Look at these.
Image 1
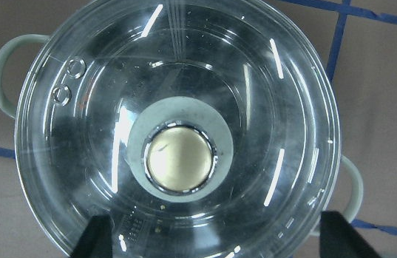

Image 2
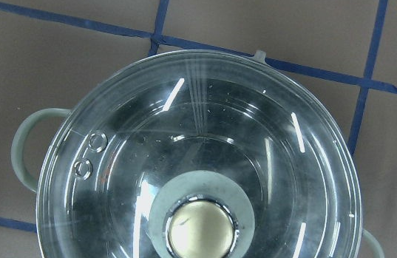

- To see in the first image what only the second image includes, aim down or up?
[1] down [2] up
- 2
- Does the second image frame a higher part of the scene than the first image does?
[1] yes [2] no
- 1
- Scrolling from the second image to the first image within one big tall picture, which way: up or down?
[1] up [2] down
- 2
